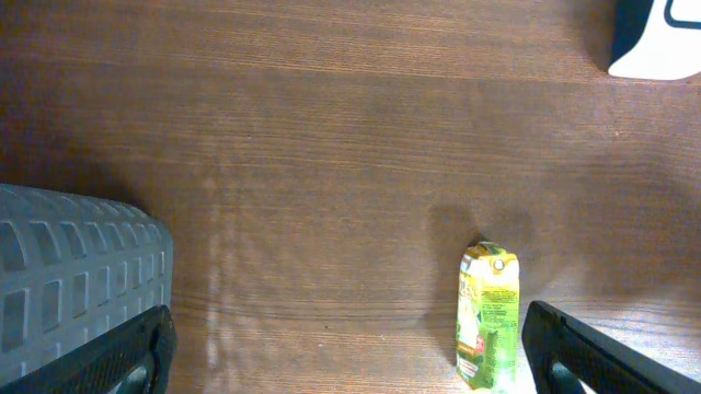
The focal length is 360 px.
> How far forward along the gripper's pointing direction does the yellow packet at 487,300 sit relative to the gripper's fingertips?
18.5 cm forward.
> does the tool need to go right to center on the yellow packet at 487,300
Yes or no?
yes
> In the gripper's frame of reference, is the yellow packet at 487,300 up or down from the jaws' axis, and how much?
16.0 cm down.
